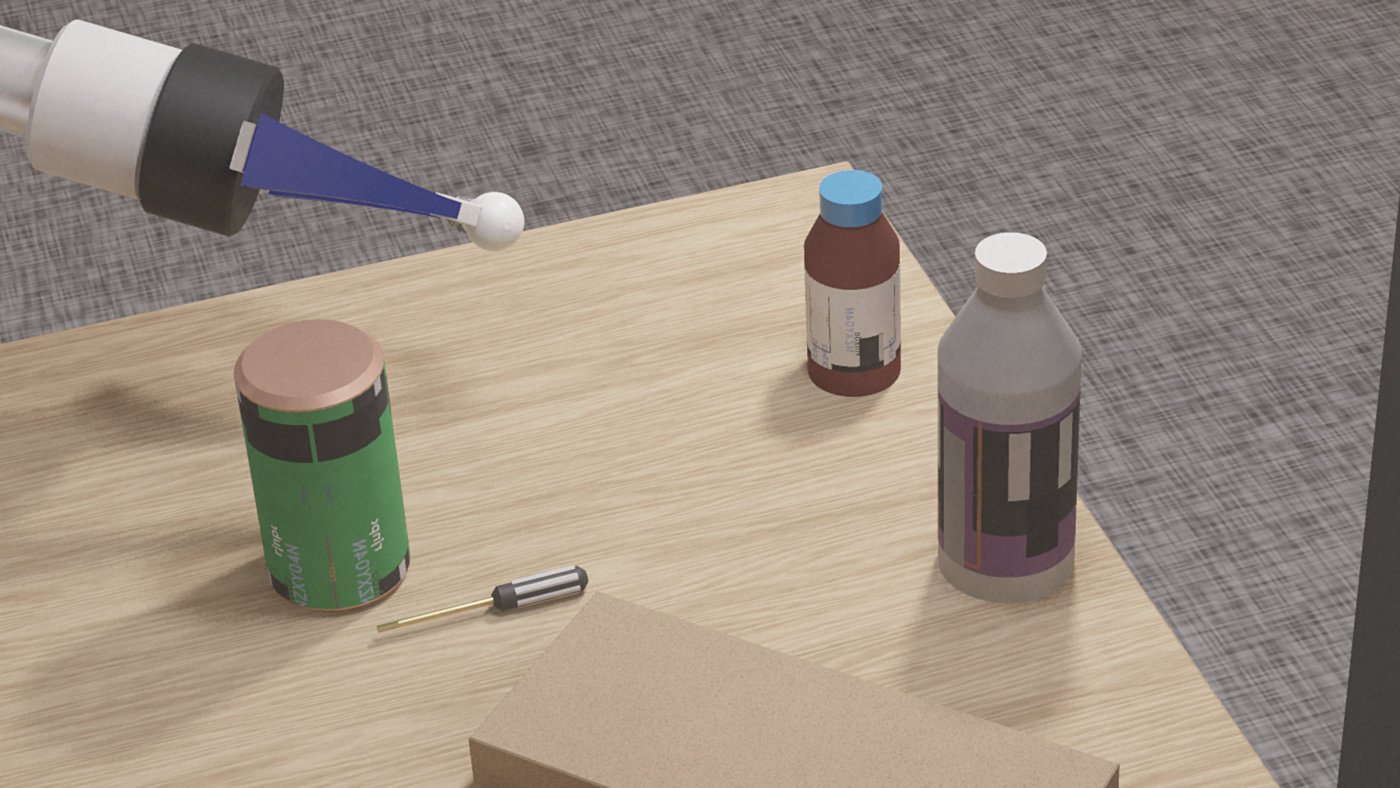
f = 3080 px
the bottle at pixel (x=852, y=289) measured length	0.1 m
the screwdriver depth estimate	1.4 m
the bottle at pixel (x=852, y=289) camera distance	1.5 m
